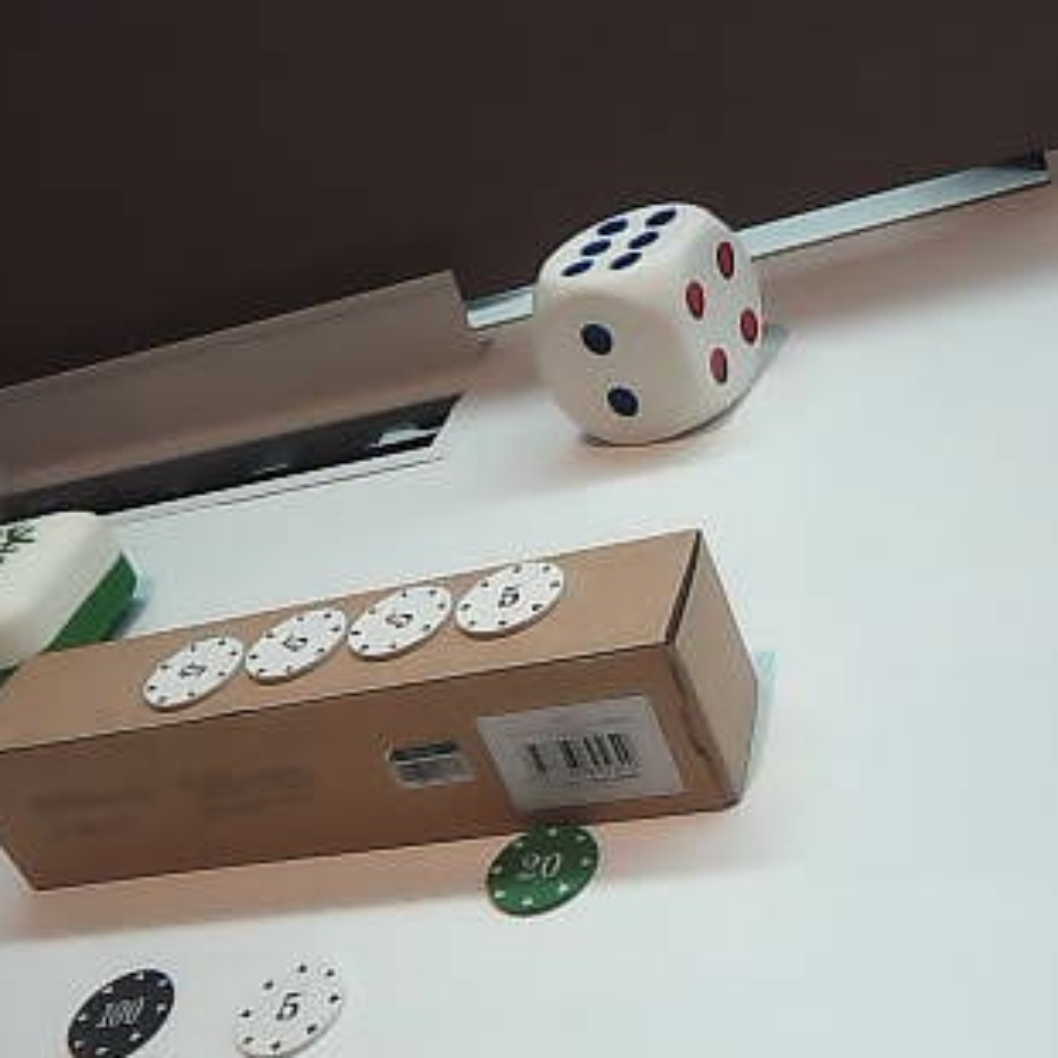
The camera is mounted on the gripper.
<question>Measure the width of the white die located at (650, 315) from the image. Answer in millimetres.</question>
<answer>105</answer>
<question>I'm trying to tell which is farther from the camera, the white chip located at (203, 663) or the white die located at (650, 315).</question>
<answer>white die</answer>
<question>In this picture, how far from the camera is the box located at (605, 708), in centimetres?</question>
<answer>48.3</answer>
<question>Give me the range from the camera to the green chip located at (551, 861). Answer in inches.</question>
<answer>20.0</answer>
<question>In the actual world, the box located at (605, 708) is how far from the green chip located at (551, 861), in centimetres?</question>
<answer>5.9</answer>
